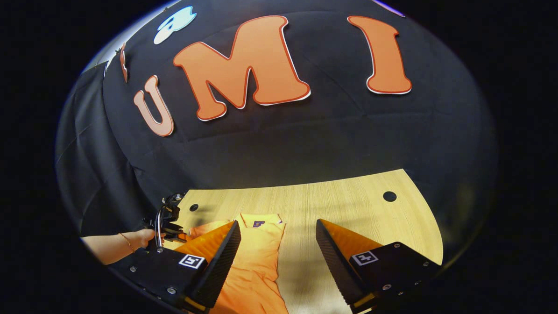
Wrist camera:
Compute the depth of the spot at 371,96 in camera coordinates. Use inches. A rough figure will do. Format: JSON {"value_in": 12}
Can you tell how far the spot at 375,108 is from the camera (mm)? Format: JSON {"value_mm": 336}
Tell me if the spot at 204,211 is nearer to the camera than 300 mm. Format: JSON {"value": false}
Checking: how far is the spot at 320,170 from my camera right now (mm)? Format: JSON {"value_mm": 543}
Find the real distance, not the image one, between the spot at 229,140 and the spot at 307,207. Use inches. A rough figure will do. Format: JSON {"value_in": 15}
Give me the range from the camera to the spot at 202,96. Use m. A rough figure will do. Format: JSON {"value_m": 0.39}
